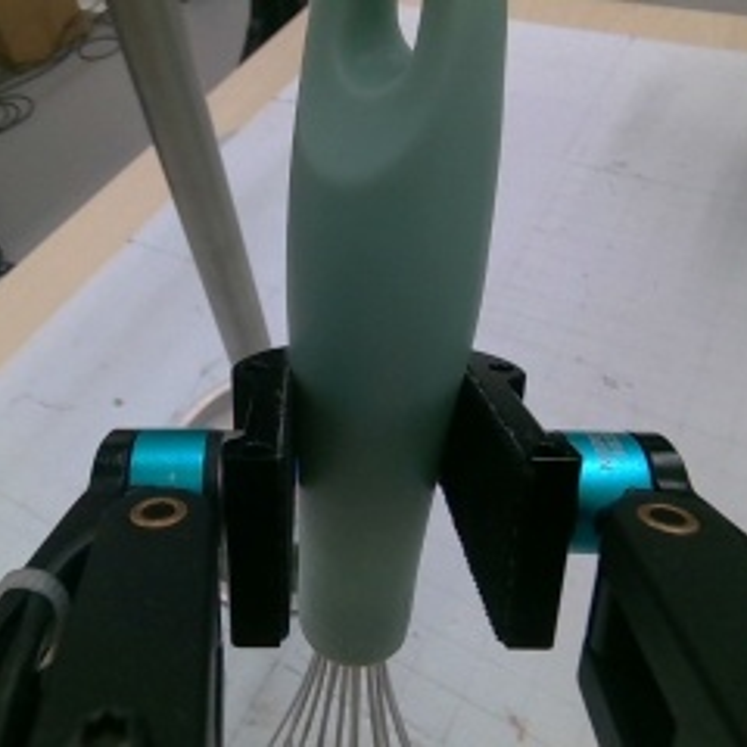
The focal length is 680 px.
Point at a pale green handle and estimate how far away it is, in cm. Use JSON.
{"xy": [399, 116], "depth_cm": 7.4}
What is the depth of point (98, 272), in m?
0.48
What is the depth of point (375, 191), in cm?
7.7
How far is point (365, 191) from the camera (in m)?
0.08
